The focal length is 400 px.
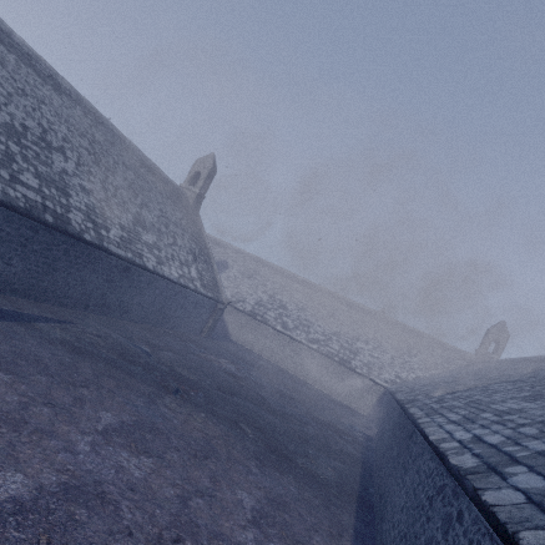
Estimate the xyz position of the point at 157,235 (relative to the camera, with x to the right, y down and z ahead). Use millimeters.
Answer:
(-6606, -2136, 22027)

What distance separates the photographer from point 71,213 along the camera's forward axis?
1446cm

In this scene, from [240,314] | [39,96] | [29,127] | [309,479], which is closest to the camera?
[309,479]

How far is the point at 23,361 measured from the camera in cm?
861

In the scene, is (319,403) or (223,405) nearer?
(223,405)

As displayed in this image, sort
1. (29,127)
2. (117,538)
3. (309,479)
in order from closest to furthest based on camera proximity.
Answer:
1. (117,538)
2. (309,479)
3. (29,127)

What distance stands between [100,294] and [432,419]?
44.8 feet

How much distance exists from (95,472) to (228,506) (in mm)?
2685

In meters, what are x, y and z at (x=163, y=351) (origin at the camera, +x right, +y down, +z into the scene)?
(-4.92, 3.49, 17.43)

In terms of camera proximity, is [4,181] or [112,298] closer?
[4,181]

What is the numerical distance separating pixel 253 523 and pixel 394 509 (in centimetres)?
363

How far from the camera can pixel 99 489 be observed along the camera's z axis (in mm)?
5859

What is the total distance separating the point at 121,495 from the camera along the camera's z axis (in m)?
6.03

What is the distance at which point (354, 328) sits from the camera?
130ft

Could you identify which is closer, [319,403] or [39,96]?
[39,96]

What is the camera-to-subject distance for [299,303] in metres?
41.1

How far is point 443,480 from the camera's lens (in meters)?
6.78

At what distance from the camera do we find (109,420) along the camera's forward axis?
8164mm

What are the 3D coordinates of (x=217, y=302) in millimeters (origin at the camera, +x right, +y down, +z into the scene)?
(-4136, 2156, 28784)

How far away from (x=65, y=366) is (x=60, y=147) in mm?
10152

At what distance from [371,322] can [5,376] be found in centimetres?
3658

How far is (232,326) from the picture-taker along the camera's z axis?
38.4 metres

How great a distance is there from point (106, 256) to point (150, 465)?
11.2 m
